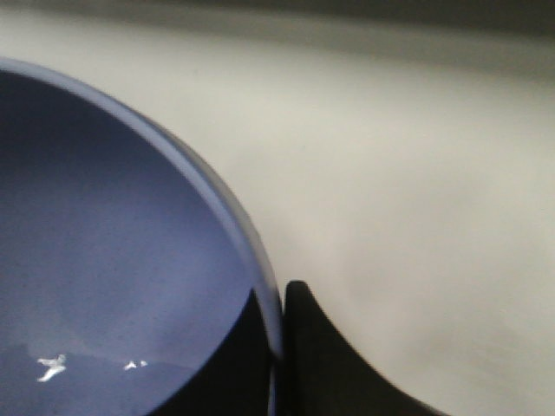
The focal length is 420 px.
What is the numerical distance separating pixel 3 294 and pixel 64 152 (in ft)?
0.181

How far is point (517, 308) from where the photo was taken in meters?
0.297

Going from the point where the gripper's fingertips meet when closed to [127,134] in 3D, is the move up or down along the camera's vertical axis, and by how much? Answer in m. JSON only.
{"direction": "up", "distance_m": 0.051}

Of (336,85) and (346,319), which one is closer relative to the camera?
(336,85)

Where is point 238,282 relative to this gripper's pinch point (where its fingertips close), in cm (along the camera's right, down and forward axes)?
(-1.4, -0.5, 1.8)

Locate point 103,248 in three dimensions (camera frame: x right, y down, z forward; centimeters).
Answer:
(-6.0, 1.7, 14.4)

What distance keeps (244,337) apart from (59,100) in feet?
0.284

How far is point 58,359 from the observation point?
0.146 metres

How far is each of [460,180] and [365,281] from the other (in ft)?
0.385

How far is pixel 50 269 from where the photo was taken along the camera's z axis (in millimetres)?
146

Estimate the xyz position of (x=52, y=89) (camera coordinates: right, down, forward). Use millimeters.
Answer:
(-63, -30, 119)

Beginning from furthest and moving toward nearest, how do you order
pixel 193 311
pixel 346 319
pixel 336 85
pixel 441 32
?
1. pixel 346 319
2. pixel 336 85
3. pixel 441 32
4. pixel 193 311

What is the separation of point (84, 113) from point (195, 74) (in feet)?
0.821

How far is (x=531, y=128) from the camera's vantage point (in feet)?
0.833

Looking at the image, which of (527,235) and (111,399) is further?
(527,235)

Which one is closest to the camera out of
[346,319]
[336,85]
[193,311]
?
[193,311]

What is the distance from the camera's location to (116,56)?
396 millimetres

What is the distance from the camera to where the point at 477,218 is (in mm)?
288

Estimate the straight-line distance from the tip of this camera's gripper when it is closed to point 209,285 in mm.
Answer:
33

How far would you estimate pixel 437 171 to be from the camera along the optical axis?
11.42 inches

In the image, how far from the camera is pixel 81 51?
16.40 inches

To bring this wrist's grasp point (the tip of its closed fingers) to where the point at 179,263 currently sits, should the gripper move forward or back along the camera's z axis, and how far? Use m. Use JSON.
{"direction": "forward", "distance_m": 0.023}

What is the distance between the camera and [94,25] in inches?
15.51

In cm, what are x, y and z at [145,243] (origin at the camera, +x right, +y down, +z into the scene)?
(-4.5, 1.5, 14.2)

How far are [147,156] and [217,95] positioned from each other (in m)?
0.240

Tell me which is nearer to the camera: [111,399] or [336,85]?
[111,399]
